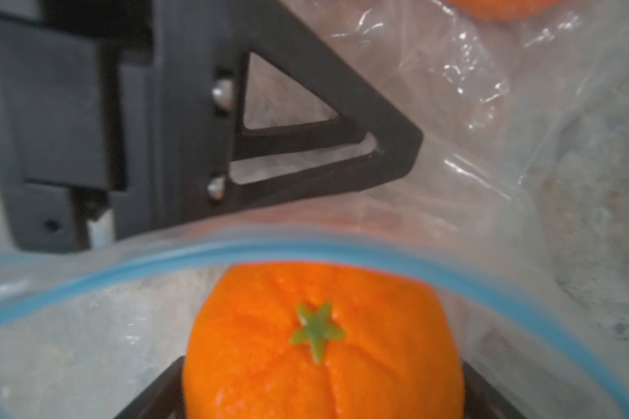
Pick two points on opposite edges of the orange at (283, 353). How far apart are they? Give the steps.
True span: about 7.0 cm
Opposite edges: (187, 353), (456, 353)
Apparent span = 456 - 187 = 269 px
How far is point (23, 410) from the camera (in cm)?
17.1
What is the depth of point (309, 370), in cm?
6.2
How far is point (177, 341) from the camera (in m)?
0.152
